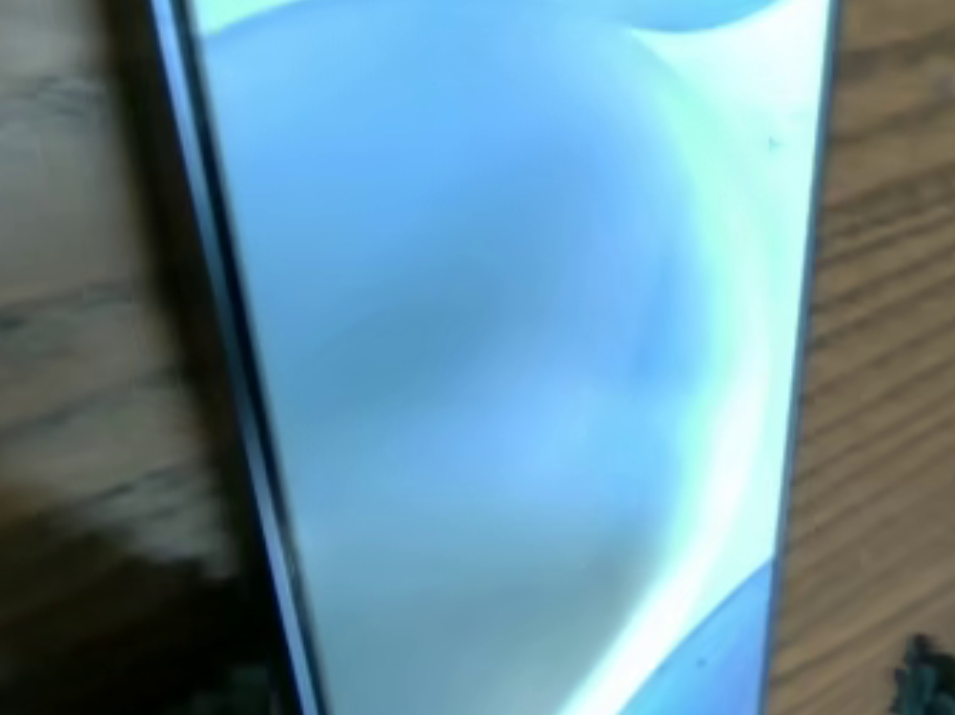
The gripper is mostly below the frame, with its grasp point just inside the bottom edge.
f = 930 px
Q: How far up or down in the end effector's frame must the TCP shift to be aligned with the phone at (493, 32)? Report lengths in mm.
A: 63 mm up.
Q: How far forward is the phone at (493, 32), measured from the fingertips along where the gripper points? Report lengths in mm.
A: 8 mm forward.
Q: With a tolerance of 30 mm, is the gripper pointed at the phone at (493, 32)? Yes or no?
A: no
